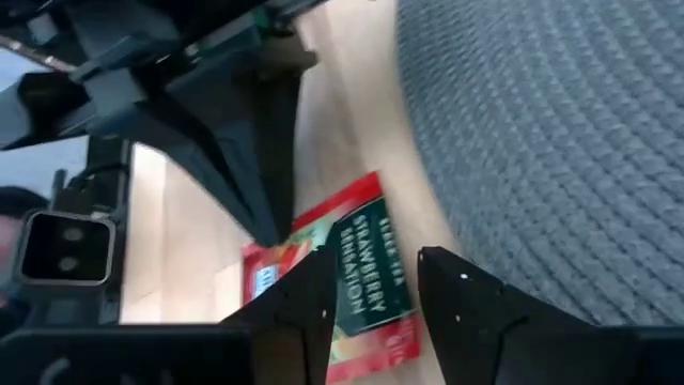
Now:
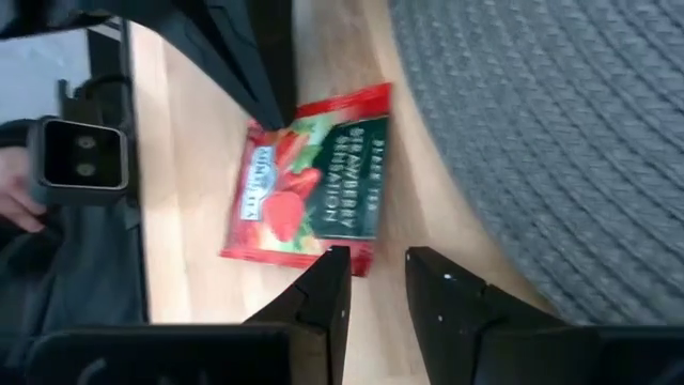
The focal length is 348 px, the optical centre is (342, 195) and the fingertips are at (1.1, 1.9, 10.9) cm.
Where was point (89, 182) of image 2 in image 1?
[69, 276]
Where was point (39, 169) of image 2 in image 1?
[16, 264]
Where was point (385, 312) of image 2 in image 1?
out of view
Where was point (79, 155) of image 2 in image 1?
[63, 249]
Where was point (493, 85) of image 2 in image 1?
[495, 156]
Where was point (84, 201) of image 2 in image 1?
[60, 295]
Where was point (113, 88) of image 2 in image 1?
[110, 176]
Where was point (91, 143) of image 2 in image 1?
[77, 236]
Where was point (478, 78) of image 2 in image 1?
[481, 149]
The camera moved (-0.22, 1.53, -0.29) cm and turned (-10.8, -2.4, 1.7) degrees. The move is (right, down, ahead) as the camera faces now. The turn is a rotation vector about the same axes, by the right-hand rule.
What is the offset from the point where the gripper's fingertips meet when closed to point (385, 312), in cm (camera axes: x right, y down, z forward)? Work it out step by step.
In image 1: out of view, so can't triangulate
Depth by eye ≈ 11.6 cm
Right of the camera = (x - centre x) × depth / focal length = (385 - 342) × 11.6 / 348 = 1.4 cm
Down from the camera = (y - centre y) × depth / focal length = (312 - 195) × 11.6 / 348 = 3.9 cm
From the fingertips = (right, down, depth) - fingertips = (1.4, 3.9, 11.6) - (1.1, 1.9, 10.9) = (0.3, 2.0, 0.7) cm
Between the fingers? no
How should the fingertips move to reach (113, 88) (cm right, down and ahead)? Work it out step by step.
In image 1: (110, 176)
Lens distortion: too large to triangulate
Depth by eye ≈ 25.4 cm
Right of the camera ≈ -16.9 cm
Down from the camera ≈ -7.9 cm
From the fingertips = (right, down, depth) - fingertips = (-16.9, -7.9, 25.4) - (1.1, 1.9, 10.9) = (-18.0, -9.8, 14.5) cm
Between the fingers? no
